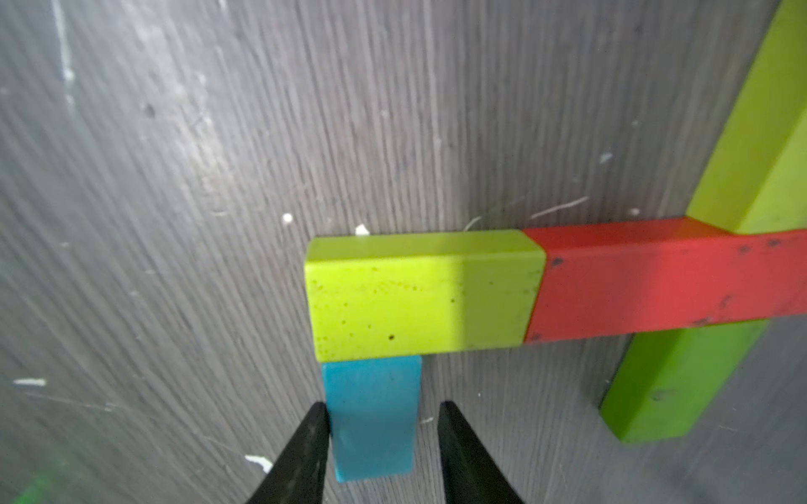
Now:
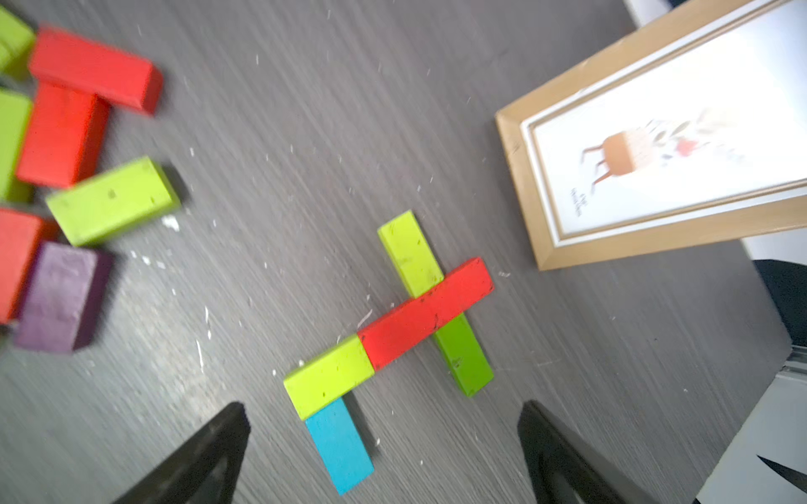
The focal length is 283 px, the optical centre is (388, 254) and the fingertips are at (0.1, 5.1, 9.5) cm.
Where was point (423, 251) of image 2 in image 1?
out of view
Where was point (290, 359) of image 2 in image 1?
[339, 208]
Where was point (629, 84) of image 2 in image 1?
out of view
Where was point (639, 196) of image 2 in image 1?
out of view
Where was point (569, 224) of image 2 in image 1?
out of view
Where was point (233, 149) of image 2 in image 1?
out of view
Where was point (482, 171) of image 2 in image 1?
out of view
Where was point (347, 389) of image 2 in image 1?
[443, 350]
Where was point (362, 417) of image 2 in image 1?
[428, 384]
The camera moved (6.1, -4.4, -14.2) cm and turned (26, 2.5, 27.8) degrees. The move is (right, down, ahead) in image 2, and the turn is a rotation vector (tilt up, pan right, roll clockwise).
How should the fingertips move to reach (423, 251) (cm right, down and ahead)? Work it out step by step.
Match in image 1: out of view, so can't triangulate
Depth by eye ~ 22.7 cm
Right of the camera = (x - centre x) * depth / focal length = (423 - 388) * 22.7 / 283 = 2.8 cm
Down from the camera = (y - centre y) * depth / focal length = (251 - 254) * 22.7 / 283 = -0.2 cm
Offset = (right, down, depth) - fingertips = (2.8, -0.2, 22.7) - (0.1, 5.1, 9.5) = (2.7, -5.3, 13.2) cm
Is that point where the fingertips would close? no
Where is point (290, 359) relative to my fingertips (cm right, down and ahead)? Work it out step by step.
Match in image 1: (339, 208)
Lens distortion: small
Without the rotation = (339, 208) rotated by (-26, -2.5, -27.8) degrees = (339, 368)
Shift in x = 339 - 290 = 49 px
Pixels from centre = 339 - 388 = -49 px
Depth = (focal length * move right - pixels from centre * move ahead) / shift = (283 * 6.1 - (-49) * (-14.2)) / 49 = (1726.3 - 695.8) / 49 = 1030.5 / 49 = 21.0 cm
Right of the camera ~ -7.3 cm
Down from the camera ~ 7.3 cm
Offset = (right, down, depth) - fingertips = (-7.3, 7.3, 21.0) - (0.1, 5.1, 9.5) = (-7.4, 2.2, 11.5) cm
Is that point where the fingertips would close? no
